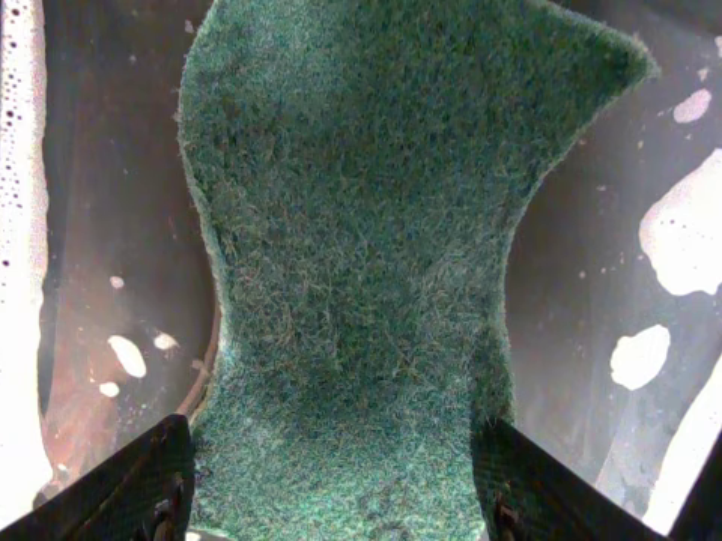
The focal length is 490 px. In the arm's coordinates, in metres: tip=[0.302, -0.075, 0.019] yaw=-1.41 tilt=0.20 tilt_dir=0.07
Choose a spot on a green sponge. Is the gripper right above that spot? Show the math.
Green sponge: pixel (361, 254)
Going straight down, the gripper lands at: (329, 443)
Offset right in the picture ≈ 0.005 m
Offset up in the picture ≈ 0.038 m
Picture right, in the arm's axes = (cos(yaw), sin(yaw)) = (cos(-1.41), sin(-1.41)) = (0.160, -0.987)
Picture up, in the arm's axes = (-sin(yaw), cos(yaw)) = (0.987, 0.160)
Move = offset right × picture right + offset up × picture up = 0.005 × (0.160, -0.987) + 0.038 × (0.987, 0.160) = (0.038, 0.001) m
Goal = tip + move = (0.302, -0.075) + (0.038, 0.001) = (0.340, -0.074) m
Distance to move = √(0.038² + 0.001²) = 0.038 m
Lined up (within 0.02 m)? 0.038 ≥ 0.02, so no
